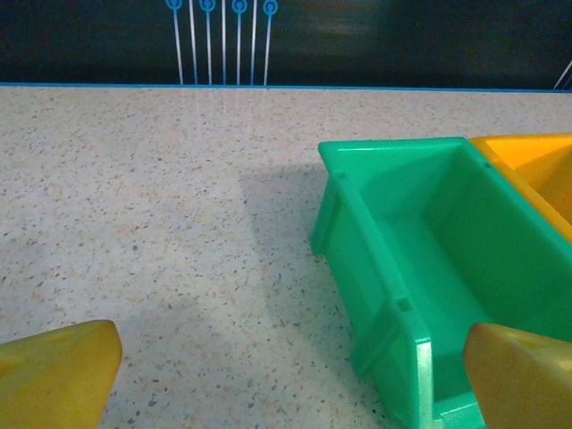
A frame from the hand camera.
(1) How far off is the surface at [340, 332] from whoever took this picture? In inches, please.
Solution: ~9.0 inches
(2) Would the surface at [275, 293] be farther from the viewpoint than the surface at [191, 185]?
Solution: no
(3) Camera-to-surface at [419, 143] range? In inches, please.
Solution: ~9.9 inches
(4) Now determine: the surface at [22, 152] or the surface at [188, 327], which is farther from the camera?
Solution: the surface at [22, 152]
